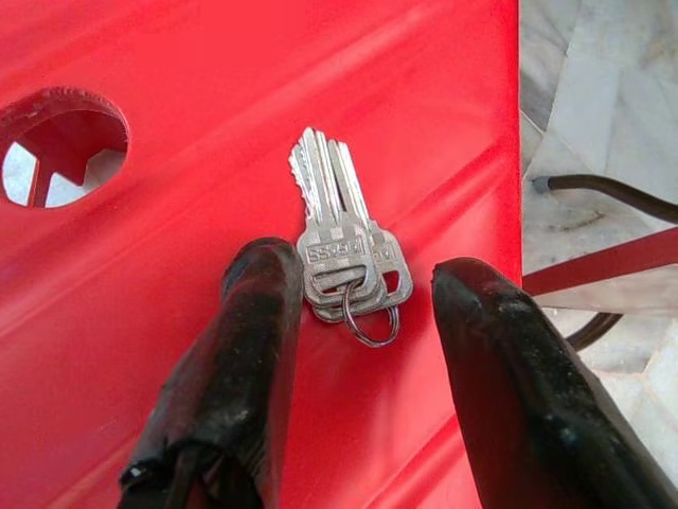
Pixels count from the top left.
Question: Give the range difference of the point at (446,47) relative to the point at (136,17). A rough figure will do.
Answer: 2 cm

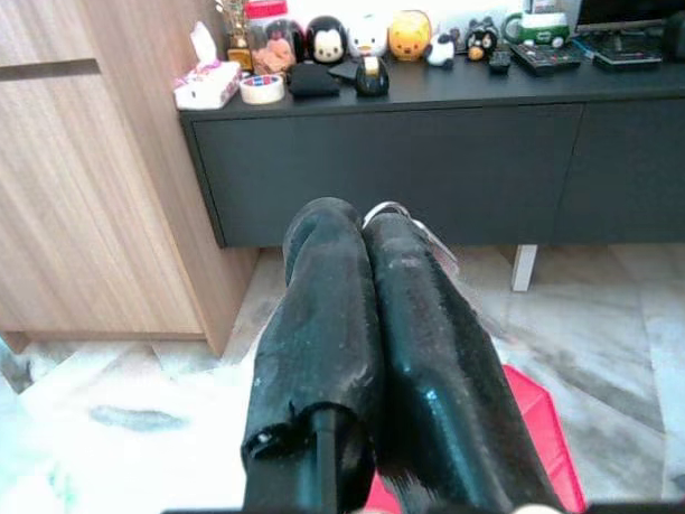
Question: Give the range difference of the point at (253,272) relative to the point at (461,45). A rough figure will do.
Answer: 27 cm

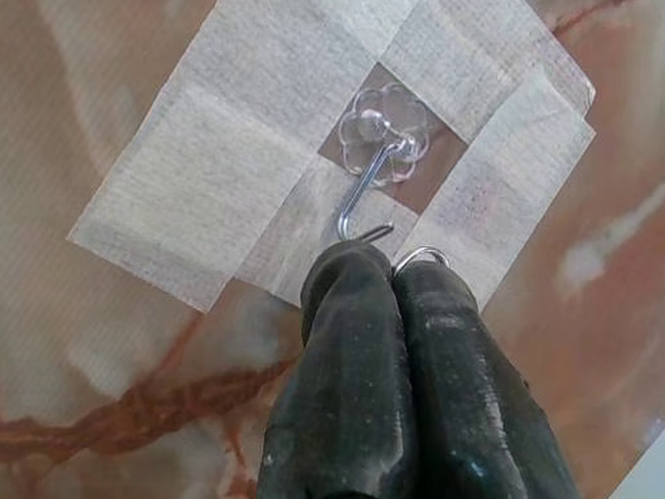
Question: Give the range difference of the point at (539,102) relative to the point at (20,354). A rough figure will do.
Answer: 2 cm

